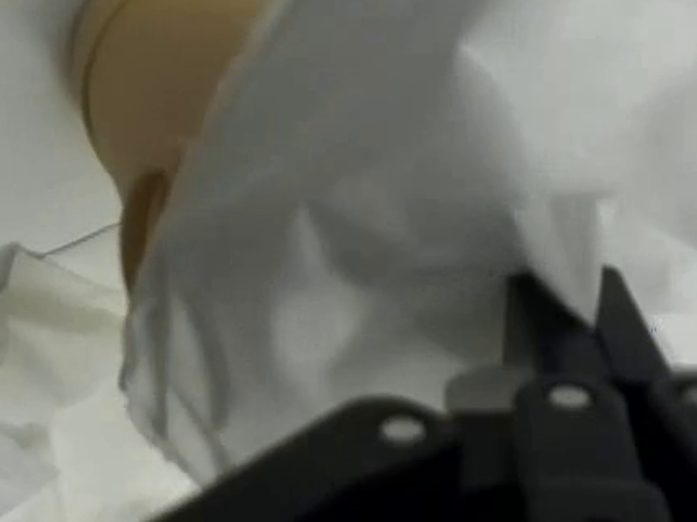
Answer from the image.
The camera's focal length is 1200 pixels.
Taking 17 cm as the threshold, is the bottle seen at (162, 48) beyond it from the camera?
yep
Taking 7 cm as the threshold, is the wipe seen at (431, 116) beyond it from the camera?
yep
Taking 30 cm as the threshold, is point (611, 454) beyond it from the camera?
nope
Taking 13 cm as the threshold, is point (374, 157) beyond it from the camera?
yep
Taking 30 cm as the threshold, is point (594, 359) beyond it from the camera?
nope
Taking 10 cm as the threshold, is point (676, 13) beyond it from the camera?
yep
